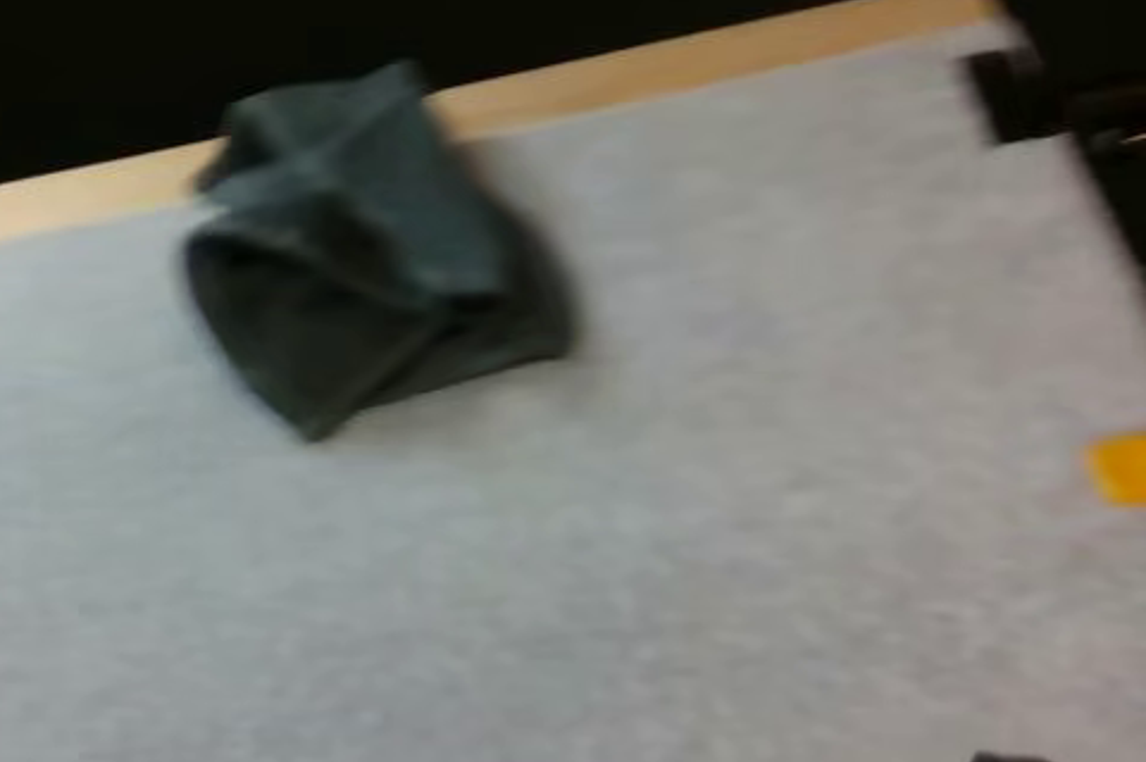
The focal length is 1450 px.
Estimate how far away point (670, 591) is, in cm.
49.0
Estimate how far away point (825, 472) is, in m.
0.507
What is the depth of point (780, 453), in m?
0.520
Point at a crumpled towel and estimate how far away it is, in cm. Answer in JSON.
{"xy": [363, 251], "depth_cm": 60.7}
